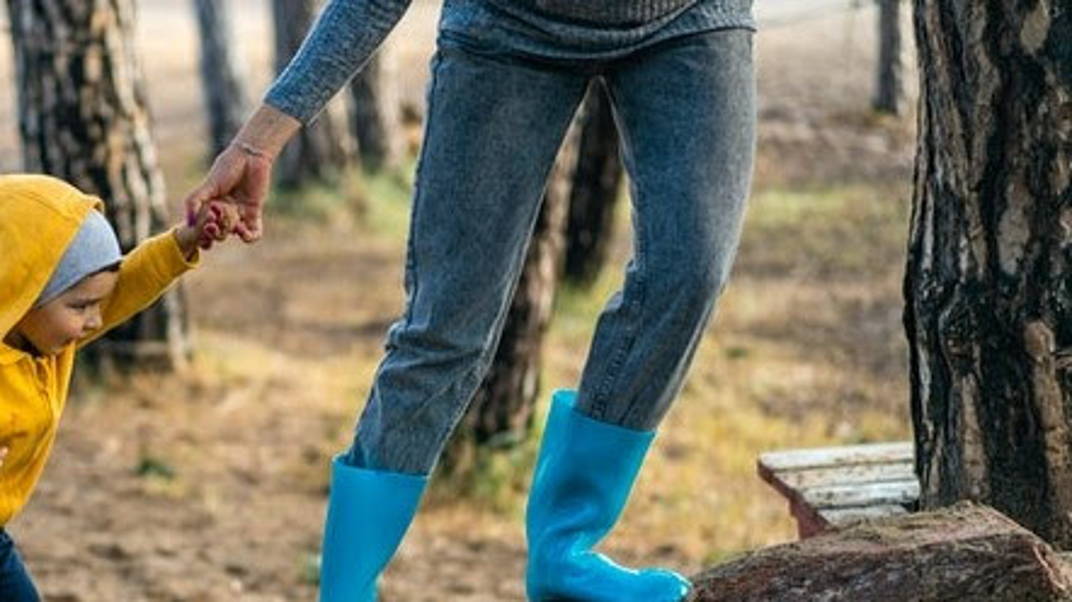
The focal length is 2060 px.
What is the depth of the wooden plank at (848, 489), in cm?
407.4
